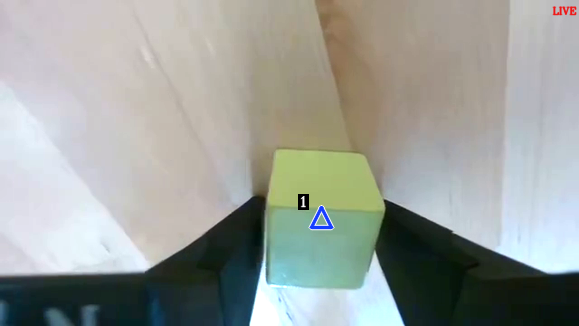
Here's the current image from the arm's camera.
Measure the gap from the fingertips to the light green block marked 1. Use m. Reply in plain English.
The light green block marked 1 lies roughly 0.031 m from the fingertips.
